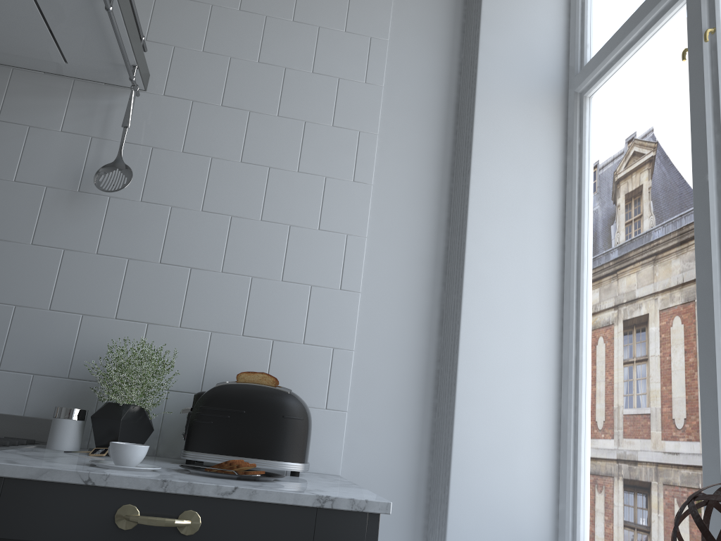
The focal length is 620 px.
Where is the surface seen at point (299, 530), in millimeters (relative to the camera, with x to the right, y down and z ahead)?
(-100, 426, 1025)

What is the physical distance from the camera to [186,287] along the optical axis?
5.59ft

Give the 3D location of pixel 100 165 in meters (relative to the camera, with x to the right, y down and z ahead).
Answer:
(-0.73, -0.29, 1.74)

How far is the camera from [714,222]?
122cm

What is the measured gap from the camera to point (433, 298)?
5.96 feet

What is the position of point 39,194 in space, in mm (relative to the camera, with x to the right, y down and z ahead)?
(-873, -207, 1695)

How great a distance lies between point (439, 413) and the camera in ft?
5.62

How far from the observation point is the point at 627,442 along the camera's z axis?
1.45 metres

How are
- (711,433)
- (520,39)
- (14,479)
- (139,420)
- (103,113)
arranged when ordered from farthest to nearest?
(520,39)
(103,113)
(139,420)
(711,433)
(14,479)

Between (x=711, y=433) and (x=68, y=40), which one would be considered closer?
(x=711, y=433)

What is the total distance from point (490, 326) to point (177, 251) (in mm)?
888

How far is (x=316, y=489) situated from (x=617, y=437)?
2.57 feet

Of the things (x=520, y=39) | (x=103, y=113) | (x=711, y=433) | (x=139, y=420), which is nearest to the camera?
(x=711, y=433)

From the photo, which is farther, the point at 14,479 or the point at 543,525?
the point at 543,525

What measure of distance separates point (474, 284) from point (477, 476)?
1.68 feet

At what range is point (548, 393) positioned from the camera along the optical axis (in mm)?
1714

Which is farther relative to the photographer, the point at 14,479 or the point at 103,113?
the point at 103,113

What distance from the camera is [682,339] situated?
1313mm

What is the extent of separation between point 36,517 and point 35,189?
102 centimetres

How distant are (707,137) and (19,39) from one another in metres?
1.67

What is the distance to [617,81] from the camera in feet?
5.73

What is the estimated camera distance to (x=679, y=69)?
1.47 m

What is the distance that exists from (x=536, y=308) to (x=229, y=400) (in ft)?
2.91
